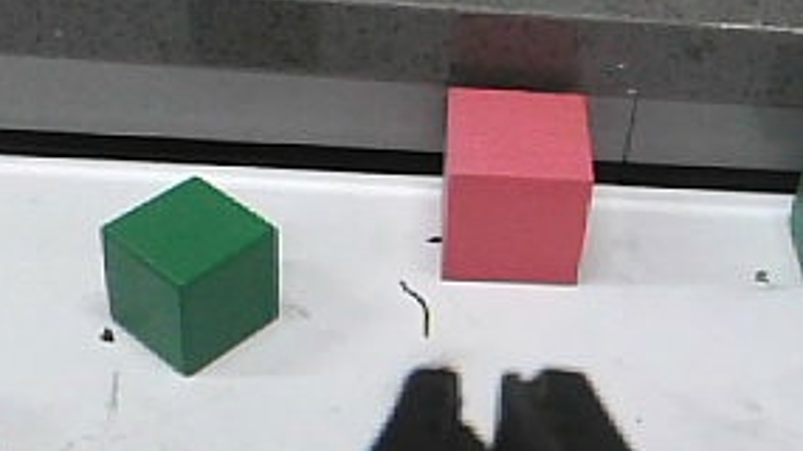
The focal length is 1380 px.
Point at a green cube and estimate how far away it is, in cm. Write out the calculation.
Location: (187, 257)
Opposite edges: (116, 321), (266, 220)
Size in the image = √((266 - 116)² + (321 - 220)²) = 181 px
Actual size ≈ 7.4 cm
Distance from the camera = focal length × actual size / size in the image = 1380 × 7.4 / 181 = 56.4 cm
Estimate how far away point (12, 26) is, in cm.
59.4
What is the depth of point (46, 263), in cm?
57.8
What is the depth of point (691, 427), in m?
0.54
